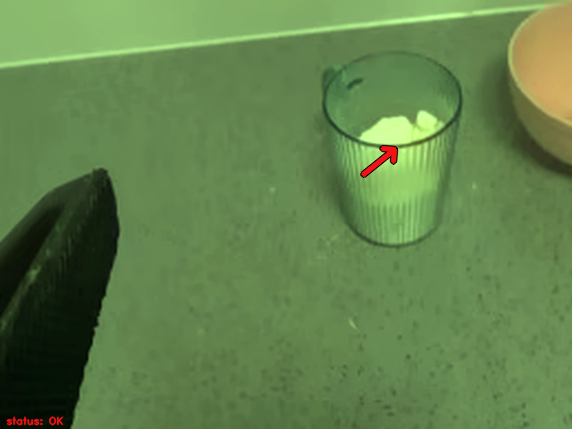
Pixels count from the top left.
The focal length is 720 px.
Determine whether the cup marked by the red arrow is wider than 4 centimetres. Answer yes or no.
yes

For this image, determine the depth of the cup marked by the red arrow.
The depth of the cup marked by the red arrow is 40.7 centimetres.

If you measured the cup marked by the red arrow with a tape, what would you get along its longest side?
The estimate for the length of the cup marked by the red arrow is 12.9 centimetres.

